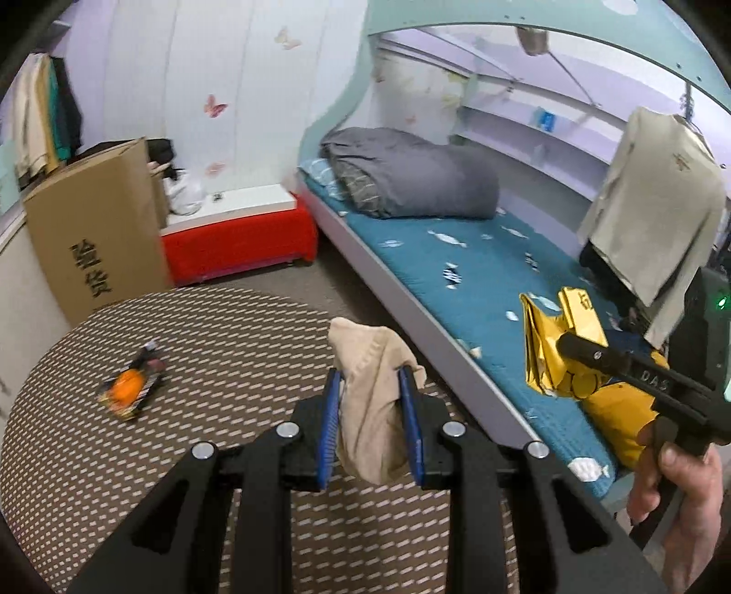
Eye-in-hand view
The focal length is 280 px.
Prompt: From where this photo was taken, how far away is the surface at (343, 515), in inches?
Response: Around 6.4 in.

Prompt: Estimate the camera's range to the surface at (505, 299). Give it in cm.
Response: The depth is 88.1 cm.

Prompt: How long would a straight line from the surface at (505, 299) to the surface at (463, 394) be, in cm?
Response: Estimated: 36.8 cm.

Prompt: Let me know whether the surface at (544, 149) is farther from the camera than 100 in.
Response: no

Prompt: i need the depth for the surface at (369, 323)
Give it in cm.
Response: Depth: 129.3 cm.

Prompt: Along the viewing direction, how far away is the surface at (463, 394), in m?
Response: I'd estimate 0.737 m.

